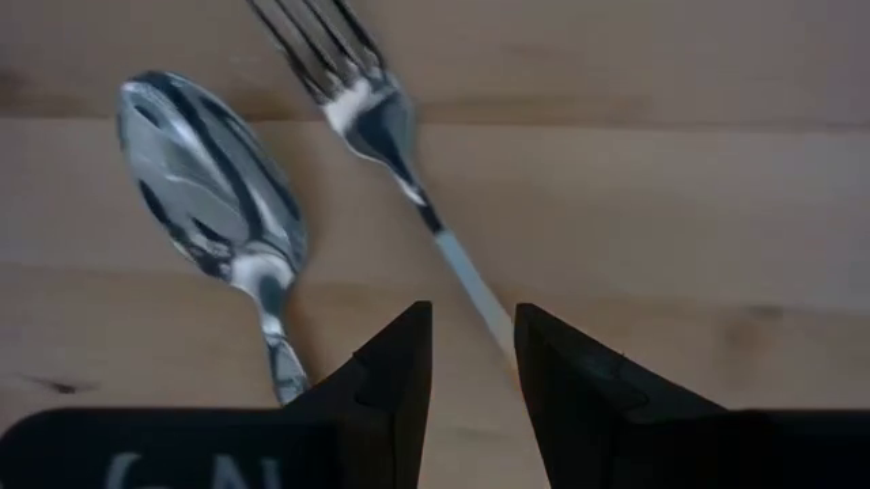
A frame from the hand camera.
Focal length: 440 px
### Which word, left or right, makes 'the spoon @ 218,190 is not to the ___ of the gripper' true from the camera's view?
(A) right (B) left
(A) right

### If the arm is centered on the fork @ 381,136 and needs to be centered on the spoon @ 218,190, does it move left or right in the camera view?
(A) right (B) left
(B) left

